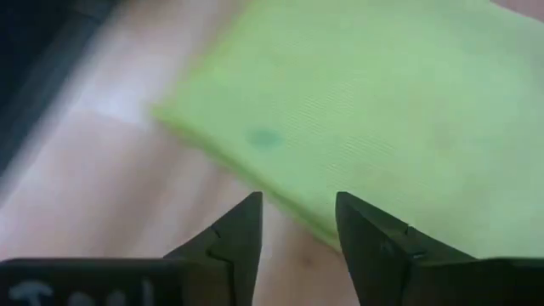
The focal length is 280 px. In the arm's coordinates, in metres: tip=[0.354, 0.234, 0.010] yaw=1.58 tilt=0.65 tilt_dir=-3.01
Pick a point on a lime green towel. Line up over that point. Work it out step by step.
Lime green towel: at (367, 98)
Where the gripper would land: (299, 206)
Offset right in the image ≈ 0.035 m
Offset up in the image ≈ 0.054 m
Image right, in the arm's axes = (cos(yaw), sin(yaw)) = (cos(1.58), sin(1.58)) = (-0.009, 1.000)
Image up, in the arm's axes = (-sin(yaw), cos(yaw)) = (-1.000, -0.009)
Move = offset right · image right + offset up · image up = 0.035 · (-0.009, 1.000) + 0.054 · (-1.000, -0.009) = (-0.054, 0.035) m
Target = tip + move = (0.354, 0.234) + (-0.054, 0.035) = (0.300, 0.269) m
Distance to move = √((-0.054)² + 0.035²) = 0.064 m
Lined up before moving (within 0.02 m)? 0.064 ≥ 0.02, so no
